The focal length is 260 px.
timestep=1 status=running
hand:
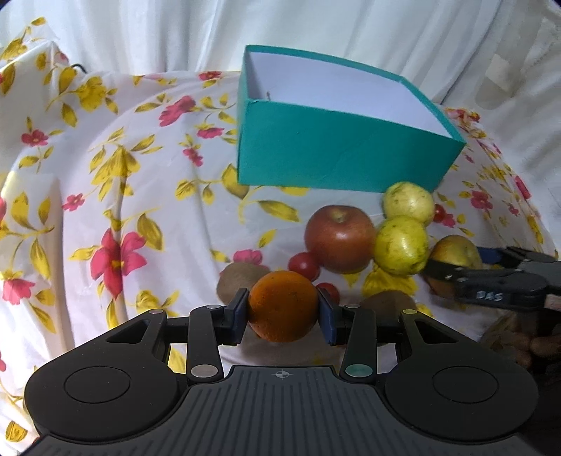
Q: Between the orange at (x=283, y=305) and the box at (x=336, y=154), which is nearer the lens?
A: The orange
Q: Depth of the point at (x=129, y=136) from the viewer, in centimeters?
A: 30.4 centimeters
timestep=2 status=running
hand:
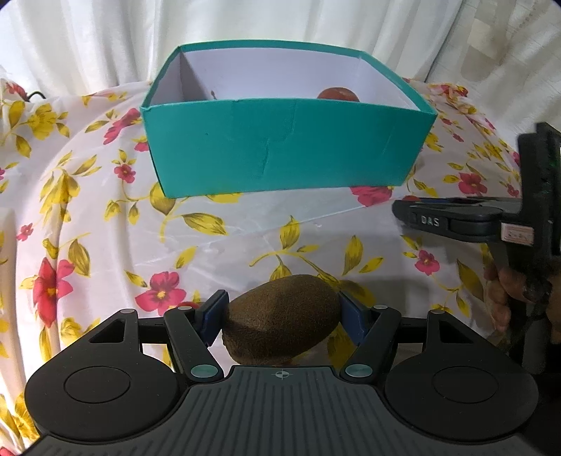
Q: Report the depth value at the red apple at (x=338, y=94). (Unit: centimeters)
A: 31.8 centimeters
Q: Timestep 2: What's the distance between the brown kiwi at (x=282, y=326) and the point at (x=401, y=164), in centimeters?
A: 24.2 centimeters
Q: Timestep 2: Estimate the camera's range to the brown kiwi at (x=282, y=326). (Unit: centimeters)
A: 11.1 centimeters
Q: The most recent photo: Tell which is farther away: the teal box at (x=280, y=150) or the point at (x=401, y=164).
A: The point at (x=401, y=164)
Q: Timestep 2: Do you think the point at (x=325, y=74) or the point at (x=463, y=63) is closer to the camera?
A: The point at (x=325, y=74)
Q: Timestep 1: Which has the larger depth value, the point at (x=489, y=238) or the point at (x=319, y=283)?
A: The point at (x=489, y=238)
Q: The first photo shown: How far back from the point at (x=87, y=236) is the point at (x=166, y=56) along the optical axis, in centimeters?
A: 17.2 centimeters
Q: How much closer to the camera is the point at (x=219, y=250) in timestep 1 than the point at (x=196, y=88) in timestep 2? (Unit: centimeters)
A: 10.1 centimeters
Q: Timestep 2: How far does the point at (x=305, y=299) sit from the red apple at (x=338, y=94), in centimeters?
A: 30.1 centimeters
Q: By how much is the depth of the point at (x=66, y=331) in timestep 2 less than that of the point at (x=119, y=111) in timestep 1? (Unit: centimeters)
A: 19.0 centimeters
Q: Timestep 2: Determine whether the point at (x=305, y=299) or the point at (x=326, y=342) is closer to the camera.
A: The point at (x=305, y=299)
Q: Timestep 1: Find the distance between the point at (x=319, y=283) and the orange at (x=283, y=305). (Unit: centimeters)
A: 12.6 centimeters
